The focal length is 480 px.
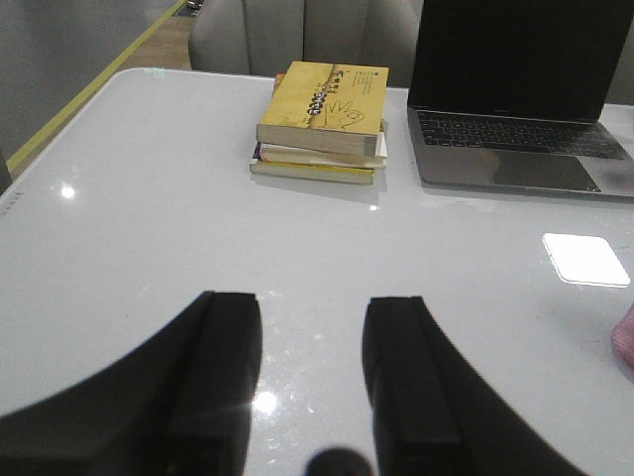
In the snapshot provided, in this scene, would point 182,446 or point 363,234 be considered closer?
point 182,446

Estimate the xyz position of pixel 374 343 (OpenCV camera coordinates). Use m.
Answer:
(0.011, 0.025, 0.096)

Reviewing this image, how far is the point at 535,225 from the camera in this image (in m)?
0.56

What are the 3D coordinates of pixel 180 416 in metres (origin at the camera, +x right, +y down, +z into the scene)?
(-0.021, 0.032, 0.077)

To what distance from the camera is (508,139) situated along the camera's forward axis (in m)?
0.70

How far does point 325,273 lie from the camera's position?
477 mm

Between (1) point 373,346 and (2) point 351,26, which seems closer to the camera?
(1) point 373,346

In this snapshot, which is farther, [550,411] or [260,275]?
[260,275]

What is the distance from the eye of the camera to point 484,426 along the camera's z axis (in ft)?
0.24

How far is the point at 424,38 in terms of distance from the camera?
71.6 centimetres

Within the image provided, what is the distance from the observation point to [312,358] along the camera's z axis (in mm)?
398

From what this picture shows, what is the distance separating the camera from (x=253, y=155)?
2.110 feet

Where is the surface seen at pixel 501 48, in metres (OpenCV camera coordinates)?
(0.271, -0.247, 0.720)

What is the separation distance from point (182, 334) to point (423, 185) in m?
0.54

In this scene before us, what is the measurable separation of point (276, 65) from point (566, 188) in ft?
2.29

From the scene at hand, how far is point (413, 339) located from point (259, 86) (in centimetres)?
76.3

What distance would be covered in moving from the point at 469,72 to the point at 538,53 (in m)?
0.10

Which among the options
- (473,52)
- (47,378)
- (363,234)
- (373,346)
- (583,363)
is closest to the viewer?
(373,346)

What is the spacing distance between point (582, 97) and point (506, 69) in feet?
0.42

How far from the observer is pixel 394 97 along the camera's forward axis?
811 mm

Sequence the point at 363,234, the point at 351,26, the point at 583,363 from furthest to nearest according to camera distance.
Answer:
the point at 351,26 → the point at 363,234 → the point at 583,363

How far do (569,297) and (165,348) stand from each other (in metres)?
0.47

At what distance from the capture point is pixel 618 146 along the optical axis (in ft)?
2.31
